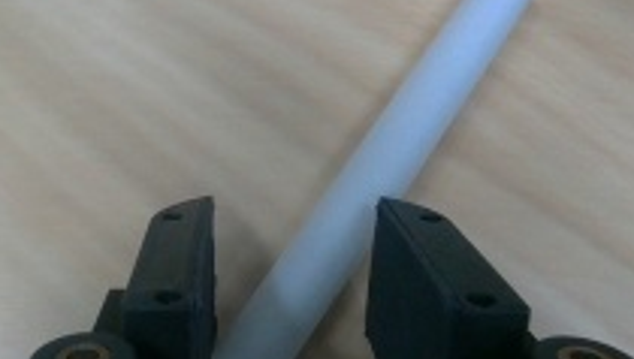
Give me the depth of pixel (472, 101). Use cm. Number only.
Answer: 13.3
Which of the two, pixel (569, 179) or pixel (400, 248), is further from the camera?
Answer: pixel (569, 179)
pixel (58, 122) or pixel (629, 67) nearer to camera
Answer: pixel (58, 122)
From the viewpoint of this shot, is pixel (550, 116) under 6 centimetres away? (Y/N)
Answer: N
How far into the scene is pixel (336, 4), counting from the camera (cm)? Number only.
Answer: 13.8
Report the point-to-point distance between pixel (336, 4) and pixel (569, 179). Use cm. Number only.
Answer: 5.6
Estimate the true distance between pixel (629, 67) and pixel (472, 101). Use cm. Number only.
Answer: 3.4
